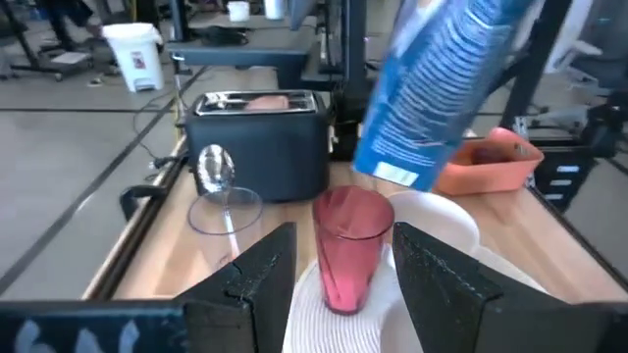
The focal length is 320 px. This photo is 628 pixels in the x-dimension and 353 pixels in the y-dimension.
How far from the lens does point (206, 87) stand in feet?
10.675

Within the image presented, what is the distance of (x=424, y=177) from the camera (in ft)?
0.803

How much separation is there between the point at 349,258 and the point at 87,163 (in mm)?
2462

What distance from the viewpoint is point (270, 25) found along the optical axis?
1248 millimetres

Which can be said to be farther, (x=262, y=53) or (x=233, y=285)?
(x=262, y=53)

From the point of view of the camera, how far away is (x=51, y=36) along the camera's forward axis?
372.3 cm

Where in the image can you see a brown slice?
[267, 100]

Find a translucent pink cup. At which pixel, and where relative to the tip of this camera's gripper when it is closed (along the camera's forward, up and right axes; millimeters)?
[349, 244], offset (213, -47, 23)

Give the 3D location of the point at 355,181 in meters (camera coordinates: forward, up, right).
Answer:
(0.663, -0.005, 0.081)

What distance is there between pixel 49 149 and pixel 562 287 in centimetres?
300.0

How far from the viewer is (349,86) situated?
23.78 inches

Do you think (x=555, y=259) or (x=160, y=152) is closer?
(x=555, y=259)

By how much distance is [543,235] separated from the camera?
0.538 metres

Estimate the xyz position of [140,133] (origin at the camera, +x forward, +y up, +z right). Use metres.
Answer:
(2.528, 0.366, -1.409)

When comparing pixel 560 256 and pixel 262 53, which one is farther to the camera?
pixel 262 53

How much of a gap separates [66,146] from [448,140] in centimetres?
291.5

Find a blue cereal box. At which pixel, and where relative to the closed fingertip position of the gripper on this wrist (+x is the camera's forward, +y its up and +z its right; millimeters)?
(443, 88), offset (84, 74, 67)

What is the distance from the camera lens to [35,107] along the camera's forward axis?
285.2 centimetres

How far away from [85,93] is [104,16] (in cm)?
114.3

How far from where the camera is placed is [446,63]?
0.599ft

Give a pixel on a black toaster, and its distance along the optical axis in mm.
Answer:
[262,142], 517 mm
